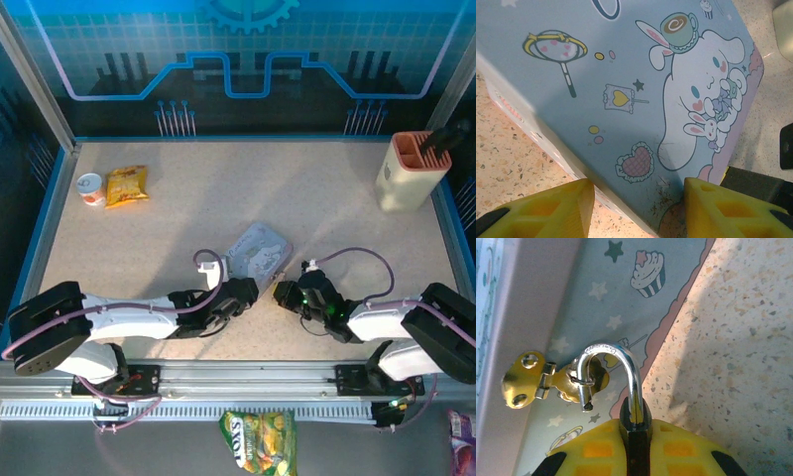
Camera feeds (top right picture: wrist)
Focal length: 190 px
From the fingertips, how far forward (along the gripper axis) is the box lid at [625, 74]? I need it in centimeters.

2.1 centimeters ahead.

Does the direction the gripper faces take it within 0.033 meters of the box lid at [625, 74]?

no

